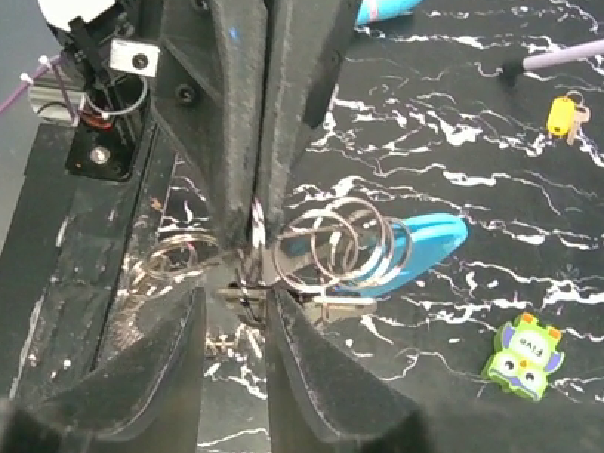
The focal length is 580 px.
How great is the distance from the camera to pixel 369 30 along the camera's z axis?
67.9cm

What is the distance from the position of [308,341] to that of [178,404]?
29 millimetres

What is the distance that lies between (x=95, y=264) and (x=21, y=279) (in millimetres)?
72

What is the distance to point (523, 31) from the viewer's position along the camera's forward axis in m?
0.692

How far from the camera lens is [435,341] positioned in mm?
546

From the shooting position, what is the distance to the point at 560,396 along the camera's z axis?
1.758ft

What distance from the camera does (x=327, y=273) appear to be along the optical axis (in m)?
0.150

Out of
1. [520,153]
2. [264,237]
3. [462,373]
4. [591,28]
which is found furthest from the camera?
[591,28]

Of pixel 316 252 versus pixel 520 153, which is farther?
pixel 520 153

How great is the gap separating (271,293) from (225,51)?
0.194ft

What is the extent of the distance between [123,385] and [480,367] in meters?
0.504

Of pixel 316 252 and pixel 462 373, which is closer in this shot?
pixel 316 252

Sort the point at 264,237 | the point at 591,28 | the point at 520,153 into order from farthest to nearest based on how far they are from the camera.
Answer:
1. the point at 591,28
2. the point at 520,153
3. the point at 264,237

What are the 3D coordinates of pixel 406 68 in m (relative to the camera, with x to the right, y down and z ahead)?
(0.115, -0.176, 0.662)

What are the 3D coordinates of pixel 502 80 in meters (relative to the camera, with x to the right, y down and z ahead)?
(0.219, -0.161, 0.663)

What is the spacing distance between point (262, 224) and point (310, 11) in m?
0.056

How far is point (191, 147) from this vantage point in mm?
177

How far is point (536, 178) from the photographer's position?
619mm

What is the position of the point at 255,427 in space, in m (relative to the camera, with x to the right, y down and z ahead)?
(-0.041, 0.175, 0.504)

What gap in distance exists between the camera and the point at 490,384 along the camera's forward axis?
53.5cm

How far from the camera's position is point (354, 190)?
0.599 m

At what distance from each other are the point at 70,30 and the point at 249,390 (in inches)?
13.66
